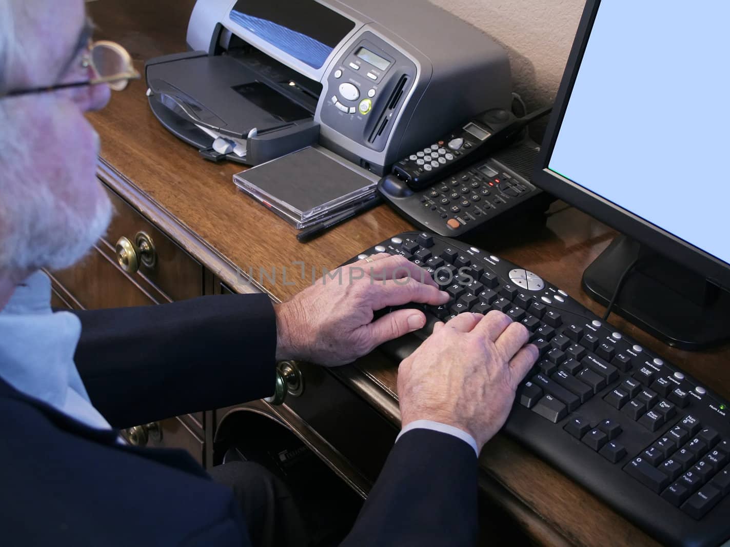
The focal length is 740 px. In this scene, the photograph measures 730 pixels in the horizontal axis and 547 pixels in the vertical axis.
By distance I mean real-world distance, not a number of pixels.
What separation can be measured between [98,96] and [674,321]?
0.68 metres

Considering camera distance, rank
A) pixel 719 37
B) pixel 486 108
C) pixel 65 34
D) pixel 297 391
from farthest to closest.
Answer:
pixel 486 108, pixel 297 391, pixel 719 37, pixel 65 34

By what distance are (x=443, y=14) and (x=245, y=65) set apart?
334 mm

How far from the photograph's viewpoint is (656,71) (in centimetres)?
80

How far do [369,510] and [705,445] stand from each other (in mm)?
313

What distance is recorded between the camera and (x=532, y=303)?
0.82 metres

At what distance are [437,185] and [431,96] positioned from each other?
125 millimetres

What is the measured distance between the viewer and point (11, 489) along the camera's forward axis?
0.49 m

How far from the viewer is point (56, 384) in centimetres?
60

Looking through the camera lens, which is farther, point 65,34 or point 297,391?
point 297,391

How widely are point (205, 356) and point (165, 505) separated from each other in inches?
12.7

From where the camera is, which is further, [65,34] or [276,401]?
[276,401]

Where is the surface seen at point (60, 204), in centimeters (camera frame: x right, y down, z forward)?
(-25, -6, 61)

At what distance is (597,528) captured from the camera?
647mm

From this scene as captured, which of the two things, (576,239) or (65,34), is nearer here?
(65,34)

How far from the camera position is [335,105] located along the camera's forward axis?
1.06 metres

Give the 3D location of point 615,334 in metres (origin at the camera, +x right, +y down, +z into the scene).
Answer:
(0.27, 0.06, 0.79)

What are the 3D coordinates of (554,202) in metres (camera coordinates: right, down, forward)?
(0.28, -0.11, 1.10)

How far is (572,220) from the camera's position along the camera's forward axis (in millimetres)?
1077

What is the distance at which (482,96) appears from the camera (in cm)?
111

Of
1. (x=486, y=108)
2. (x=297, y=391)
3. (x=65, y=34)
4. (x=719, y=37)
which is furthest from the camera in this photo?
(x=486, y=108)

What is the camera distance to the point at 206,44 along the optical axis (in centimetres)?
123

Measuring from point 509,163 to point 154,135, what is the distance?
1.74ft
